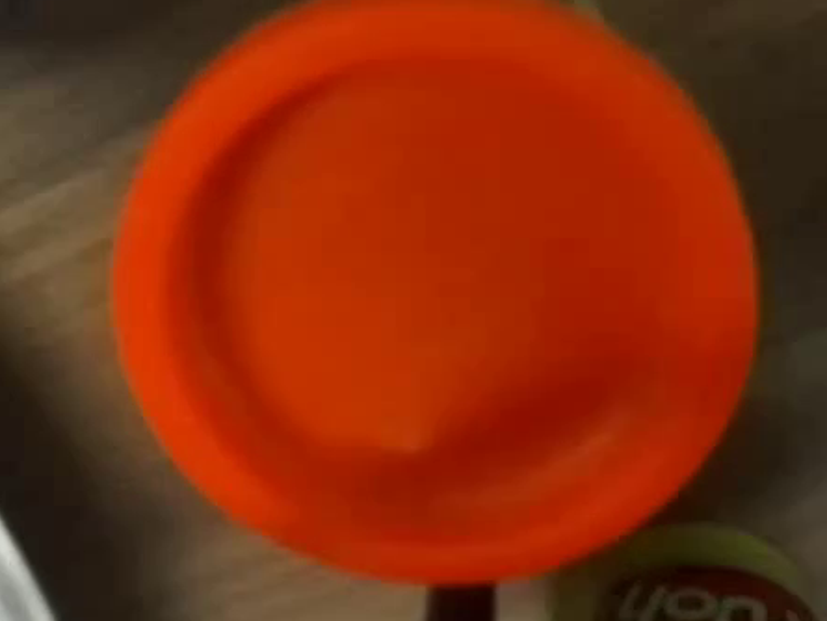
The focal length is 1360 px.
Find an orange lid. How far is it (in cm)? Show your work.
Position in the image: (437, 257)
Endpoints: (135, 182), (741, 384)
Size in pixels = sqrt((741 - 135)^2 + (384 - 182)^2) = 639 px
Real size ≈ 4.9 cm
Depth = focal length * real size / size in pixels = 1360 * 4.9 / 639 = 10.4 cm
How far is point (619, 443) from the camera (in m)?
0.113
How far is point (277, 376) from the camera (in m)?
0.114
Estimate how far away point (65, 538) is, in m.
0.187
